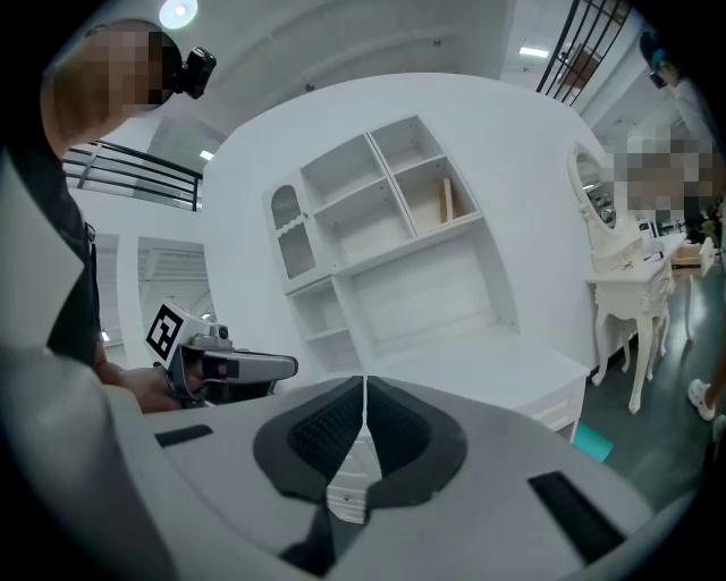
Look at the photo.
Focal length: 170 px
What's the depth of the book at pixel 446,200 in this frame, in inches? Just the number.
27.6
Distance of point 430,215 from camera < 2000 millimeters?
yes
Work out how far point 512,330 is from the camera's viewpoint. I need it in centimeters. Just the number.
62.4
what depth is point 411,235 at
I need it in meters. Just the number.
0.687
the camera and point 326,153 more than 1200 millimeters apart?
no
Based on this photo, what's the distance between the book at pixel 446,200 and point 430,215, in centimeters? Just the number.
16.8
